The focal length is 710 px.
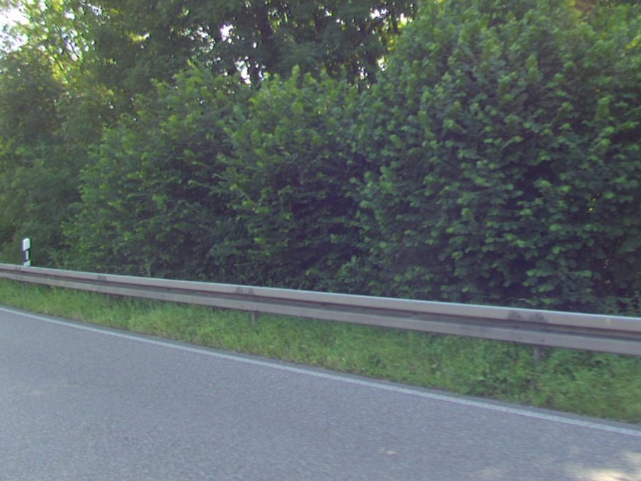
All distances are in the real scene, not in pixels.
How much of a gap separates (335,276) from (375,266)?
0.69 metres

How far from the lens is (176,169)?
13417 mm

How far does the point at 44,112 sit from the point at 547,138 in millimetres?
16295

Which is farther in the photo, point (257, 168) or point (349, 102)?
point (257, 168)

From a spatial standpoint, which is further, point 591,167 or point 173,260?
point 173,260

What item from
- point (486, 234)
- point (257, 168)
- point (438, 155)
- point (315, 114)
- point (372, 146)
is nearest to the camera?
point (486, 234)

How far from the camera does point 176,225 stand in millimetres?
12641

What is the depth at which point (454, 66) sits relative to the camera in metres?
8.82

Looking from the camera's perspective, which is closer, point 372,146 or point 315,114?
point 372,146

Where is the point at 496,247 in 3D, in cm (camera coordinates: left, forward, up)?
(-201, 801, -8)

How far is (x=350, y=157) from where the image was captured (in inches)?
415

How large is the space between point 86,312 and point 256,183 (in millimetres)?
3511

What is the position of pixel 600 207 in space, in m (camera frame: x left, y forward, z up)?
(-3.23, 8.02, 0.37)

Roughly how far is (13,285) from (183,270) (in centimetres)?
605

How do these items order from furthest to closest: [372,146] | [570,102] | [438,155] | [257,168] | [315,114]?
[257,168] → [315,114] → [372,146] → [438,155] → [570,102]

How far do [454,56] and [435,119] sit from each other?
3.76 ft

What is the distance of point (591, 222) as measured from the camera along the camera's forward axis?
8.12 metres

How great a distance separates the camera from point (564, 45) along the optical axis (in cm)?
800

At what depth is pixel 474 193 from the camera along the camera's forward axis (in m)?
7.97

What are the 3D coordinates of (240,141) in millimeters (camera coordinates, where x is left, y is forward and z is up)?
(1357, 12038, 1646)

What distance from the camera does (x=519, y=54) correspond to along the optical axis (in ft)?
28.1

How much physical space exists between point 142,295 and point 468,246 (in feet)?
17.0

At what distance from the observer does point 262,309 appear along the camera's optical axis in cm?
884
